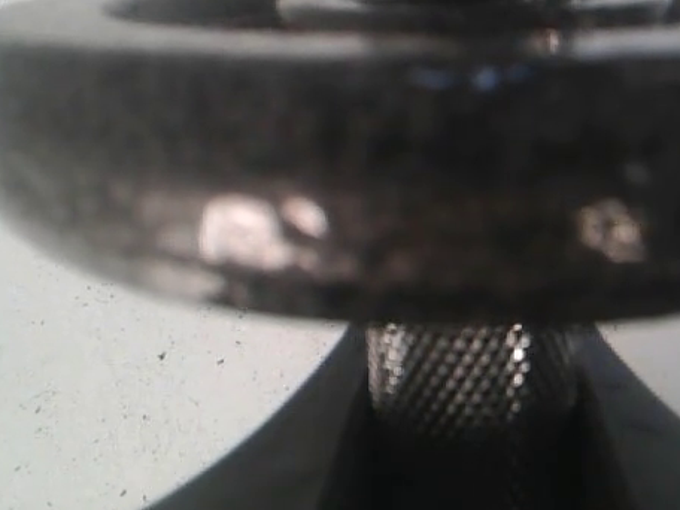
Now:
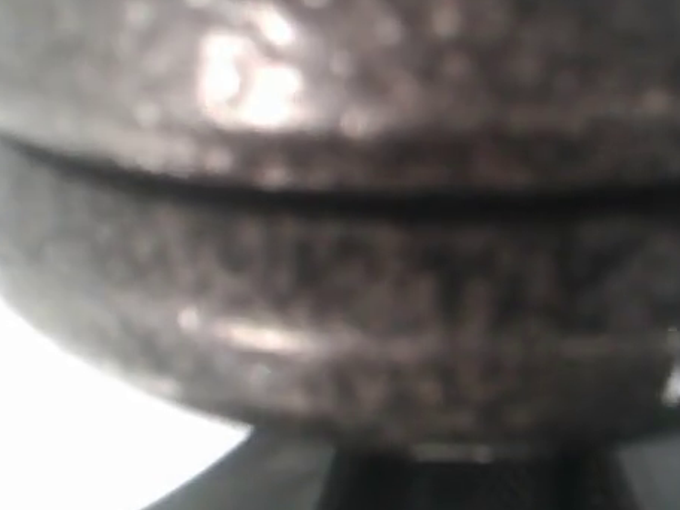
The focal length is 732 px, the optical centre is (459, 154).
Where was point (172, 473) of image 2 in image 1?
hidden
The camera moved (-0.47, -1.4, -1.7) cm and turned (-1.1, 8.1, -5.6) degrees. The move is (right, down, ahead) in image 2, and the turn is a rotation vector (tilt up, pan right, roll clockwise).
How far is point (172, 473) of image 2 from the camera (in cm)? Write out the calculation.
Same point in image 1: hidden, so can't triangulate
Depth: about 19.1 cm
